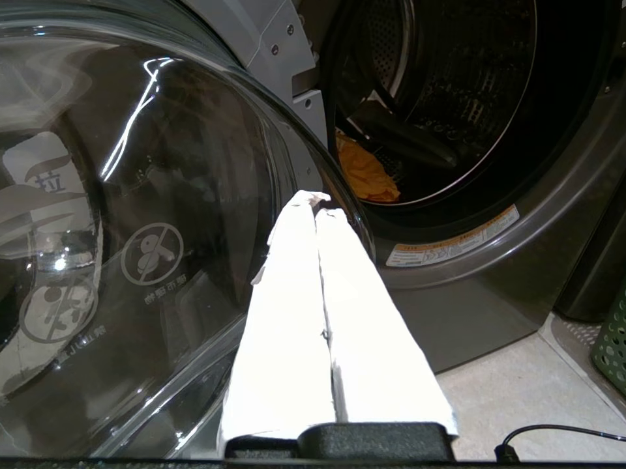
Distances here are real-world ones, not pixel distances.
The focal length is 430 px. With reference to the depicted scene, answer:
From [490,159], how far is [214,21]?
0.644m

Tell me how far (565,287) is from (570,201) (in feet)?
1.066

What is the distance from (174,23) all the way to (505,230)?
63.2 cm

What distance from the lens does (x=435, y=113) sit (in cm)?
103.7

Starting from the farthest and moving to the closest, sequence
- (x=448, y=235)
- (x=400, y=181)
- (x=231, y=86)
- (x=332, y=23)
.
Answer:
(x=400, y=181)
(x=448, y=235)
(x=332, y=23)
(x=231, y=86)

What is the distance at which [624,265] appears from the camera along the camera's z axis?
894 millimetres

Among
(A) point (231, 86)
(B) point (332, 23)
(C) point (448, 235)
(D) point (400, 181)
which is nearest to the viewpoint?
(A) point (231, 86)

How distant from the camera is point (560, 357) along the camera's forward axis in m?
0.942

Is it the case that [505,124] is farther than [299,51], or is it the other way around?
[505,124]

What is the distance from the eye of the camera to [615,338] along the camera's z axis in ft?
2.768

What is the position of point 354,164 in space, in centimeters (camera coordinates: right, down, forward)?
(8.0, -14.6, 88.9)

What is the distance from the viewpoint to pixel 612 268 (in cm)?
89.8

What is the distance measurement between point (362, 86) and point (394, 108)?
0.378 ft

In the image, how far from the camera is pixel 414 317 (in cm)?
72.6

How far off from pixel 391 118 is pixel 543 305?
0.530 metres

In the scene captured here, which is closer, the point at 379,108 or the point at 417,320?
the point at 417,320

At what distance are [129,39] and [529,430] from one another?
90.2cm

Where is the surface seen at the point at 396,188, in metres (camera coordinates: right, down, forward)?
(0.165, -0.096, 0.892)

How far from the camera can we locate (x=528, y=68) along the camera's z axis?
29.29 inches

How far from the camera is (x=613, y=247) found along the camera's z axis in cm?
85.9

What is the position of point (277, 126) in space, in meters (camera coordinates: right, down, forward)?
(-0.031, -0.090, 0.349)

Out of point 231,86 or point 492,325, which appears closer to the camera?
point 231,86

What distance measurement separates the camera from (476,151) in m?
0.845
